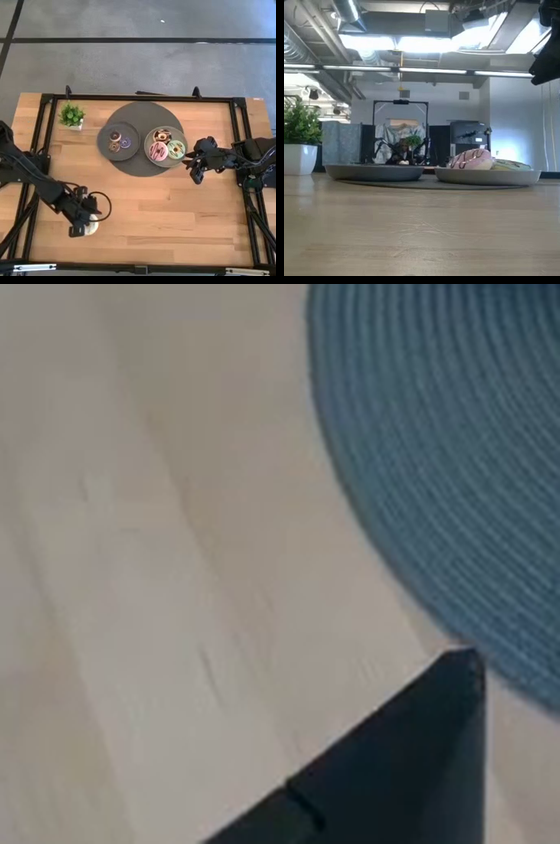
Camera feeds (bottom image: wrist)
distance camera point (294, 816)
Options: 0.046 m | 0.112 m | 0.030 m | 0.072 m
0.072 m
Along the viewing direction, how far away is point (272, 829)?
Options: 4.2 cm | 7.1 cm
7.1 cm
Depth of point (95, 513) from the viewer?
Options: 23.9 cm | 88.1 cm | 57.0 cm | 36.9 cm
36.9 cm
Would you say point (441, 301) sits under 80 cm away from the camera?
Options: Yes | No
Yes
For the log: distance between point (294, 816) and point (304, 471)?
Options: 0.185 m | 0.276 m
0.276 m
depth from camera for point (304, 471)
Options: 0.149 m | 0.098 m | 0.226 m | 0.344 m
0.344 m
